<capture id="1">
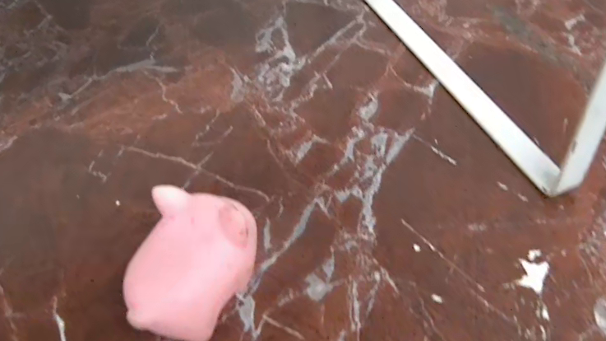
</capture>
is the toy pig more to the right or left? left
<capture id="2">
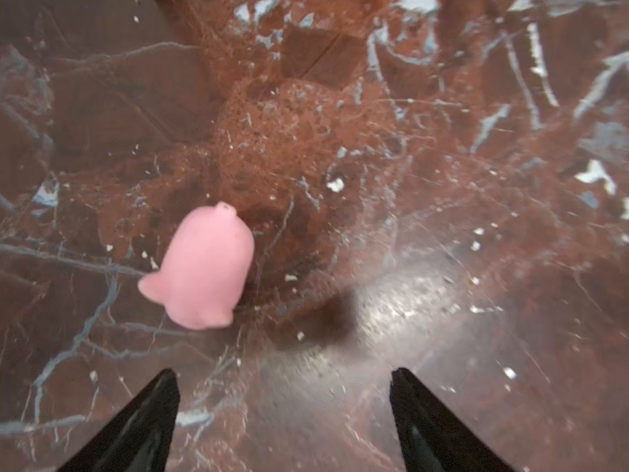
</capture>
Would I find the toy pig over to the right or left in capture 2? left
